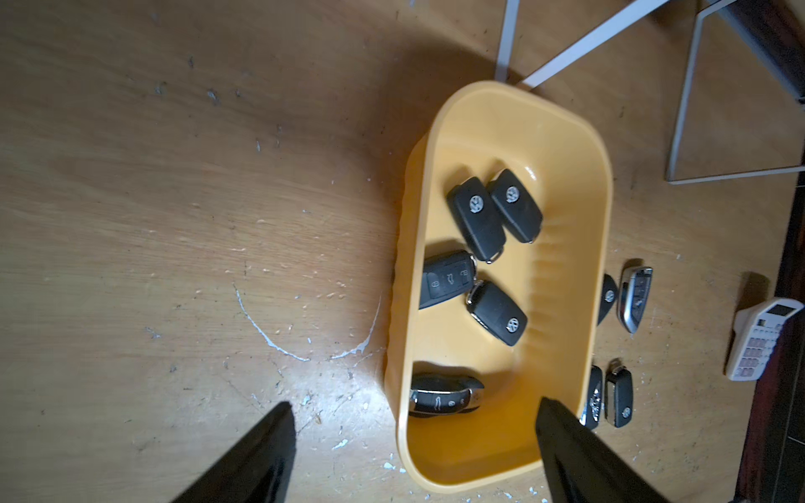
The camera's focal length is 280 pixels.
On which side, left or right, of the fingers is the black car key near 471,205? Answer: right
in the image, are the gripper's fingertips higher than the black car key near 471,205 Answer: no
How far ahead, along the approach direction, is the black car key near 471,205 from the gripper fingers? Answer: 16.1cm
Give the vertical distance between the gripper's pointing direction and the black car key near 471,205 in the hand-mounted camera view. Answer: up: 1.7cm
